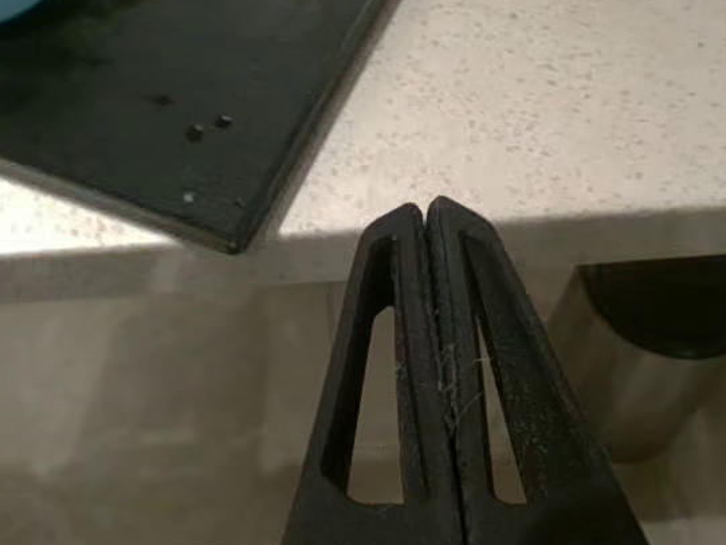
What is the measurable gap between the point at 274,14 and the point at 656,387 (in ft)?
2.40

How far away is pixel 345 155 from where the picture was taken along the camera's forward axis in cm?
35.0

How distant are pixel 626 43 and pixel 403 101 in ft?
0.35

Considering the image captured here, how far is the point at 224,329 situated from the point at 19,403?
0.30m

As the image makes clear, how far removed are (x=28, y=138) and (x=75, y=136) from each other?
0.02m

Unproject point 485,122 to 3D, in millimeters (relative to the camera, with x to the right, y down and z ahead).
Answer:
(50, -62, 359)

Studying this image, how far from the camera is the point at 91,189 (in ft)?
1.06

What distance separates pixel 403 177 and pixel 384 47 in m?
0.07

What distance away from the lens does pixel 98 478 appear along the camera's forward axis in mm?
1158

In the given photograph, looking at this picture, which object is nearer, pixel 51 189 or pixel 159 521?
pixel 51 189

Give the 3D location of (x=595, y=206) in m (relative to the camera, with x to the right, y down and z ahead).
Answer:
(0.090, -0.026, 0.336)

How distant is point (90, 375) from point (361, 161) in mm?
989

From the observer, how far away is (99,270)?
1.084 ft

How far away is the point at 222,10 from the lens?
1.281ft

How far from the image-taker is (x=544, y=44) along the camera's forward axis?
15.04 inches

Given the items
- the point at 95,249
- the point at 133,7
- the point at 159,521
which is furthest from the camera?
the point at 159,521

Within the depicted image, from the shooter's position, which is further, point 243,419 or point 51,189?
point 243,419

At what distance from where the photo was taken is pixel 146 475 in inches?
45.74

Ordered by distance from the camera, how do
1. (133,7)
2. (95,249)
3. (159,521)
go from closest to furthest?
(95,249), (133,7), (159,521)

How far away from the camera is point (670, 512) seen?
112.6 cm

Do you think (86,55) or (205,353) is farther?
(205,353)

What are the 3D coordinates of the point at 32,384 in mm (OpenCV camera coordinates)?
(-473, 161, 1226)

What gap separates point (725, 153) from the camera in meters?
0.35
